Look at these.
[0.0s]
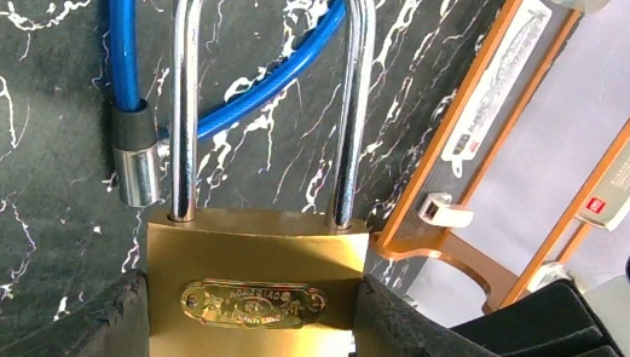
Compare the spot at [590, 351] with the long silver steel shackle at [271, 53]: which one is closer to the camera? the spot at [590, 351]
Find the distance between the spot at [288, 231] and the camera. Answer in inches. 5.1 inches
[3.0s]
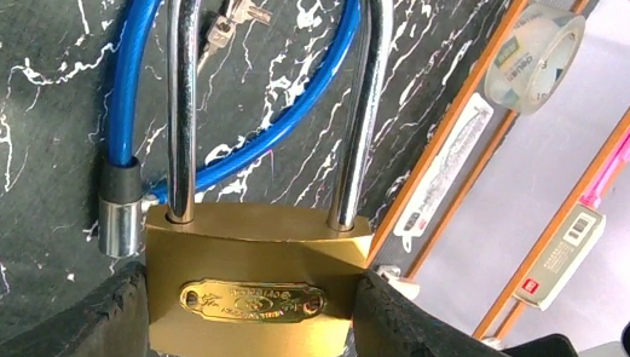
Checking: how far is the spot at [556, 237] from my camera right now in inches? 22.0 inches
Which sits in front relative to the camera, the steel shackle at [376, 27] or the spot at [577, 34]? the steel shackle at [376, 27]
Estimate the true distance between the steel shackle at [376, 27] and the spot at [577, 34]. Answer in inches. 22.0 inches
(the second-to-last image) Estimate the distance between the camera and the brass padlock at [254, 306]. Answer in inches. 5.2 inches
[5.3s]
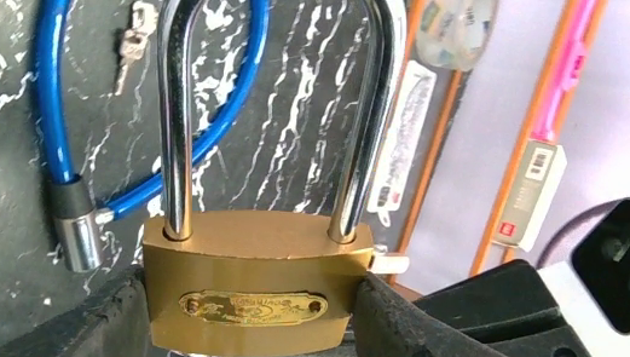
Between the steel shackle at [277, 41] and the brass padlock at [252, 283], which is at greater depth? the steel shackle
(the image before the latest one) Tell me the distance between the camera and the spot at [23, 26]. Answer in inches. 8.7 inches
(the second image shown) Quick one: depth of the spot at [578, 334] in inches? 29.4 inches
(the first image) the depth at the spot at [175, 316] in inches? 5.2 inches
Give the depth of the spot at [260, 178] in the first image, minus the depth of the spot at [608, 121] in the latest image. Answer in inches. -14.4 inches
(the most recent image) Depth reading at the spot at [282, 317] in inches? 5.3 inches
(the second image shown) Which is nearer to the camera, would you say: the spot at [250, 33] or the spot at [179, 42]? the spot at [179, 42]
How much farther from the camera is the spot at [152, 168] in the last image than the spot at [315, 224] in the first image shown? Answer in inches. 9.1 inches
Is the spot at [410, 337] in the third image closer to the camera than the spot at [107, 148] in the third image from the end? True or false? true
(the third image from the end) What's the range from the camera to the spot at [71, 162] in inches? 10.7 inches
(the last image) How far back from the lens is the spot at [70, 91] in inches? 11.8 inches
